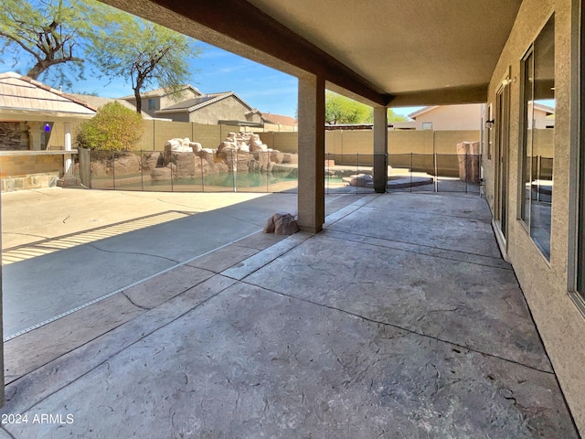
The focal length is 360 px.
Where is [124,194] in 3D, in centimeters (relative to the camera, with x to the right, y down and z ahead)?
(-516, -77, 1112)

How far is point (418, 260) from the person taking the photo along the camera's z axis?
441 centimetres

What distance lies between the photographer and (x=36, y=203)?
9.13m

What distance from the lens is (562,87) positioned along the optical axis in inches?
83.4

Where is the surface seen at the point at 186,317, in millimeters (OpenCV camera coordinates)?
(-877, 809, 2975)

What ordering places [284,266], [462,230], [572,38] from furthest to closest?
1. [462,230]
2. [284,266]
3. [572,38]

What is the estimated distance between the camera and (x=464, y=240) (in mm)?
5262

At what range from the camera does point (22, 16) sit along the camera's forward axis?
1622 centimetres

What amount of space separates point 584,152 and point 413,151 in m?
19.8

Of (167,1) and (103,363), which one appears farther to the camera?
(167,1)

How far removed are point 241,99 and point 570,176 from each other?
114 ft

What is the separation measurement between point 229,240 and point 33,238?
317 cm

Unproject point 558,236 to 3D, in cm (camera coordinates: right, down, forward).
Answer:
(157, 10, 213)

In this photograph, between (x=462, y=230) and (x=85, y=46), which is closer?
(x=462, y=230)

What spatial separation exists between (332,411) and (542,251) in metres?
1.94

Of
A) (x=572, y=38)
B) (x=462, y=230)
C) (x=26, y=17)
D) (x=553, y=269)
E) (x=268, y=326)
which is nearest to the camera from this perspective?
(x=572, y=38)

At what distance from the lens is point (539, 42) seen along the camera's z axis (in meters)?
2.92

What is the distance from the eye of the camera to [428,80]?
7.91m

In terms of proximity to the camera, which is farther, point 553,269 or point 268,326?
point 268,326

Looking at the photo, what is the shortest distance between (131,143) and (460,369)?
17.1 metres

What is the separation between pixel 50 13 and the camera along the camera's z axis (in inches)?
665

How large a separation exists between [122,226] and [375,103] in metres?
6.80

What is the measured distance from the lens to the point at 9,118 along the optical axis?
11.3 meters
